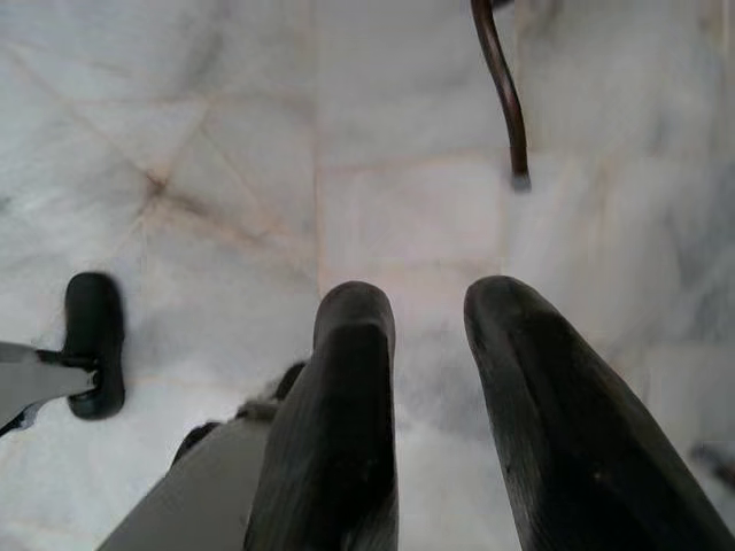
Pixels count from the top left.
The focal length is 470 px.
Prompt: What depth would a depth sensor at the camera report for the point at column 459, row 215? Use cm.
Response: Roughly 64.5 cm

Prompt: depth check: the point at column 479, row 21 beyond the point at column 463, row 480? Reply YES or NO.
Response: NO

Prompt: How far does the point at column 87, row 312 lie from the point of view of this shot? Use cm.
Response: Roughly 60.3 cm

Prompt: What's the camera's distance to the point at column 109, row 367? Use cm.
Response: Roughly 60.6 cm

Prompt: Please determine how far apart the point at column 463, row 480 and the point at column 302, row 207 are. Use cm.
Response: Roughly 44.2 cm

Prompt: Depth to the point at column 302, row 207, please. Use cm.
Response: Roughly 63.6 cm

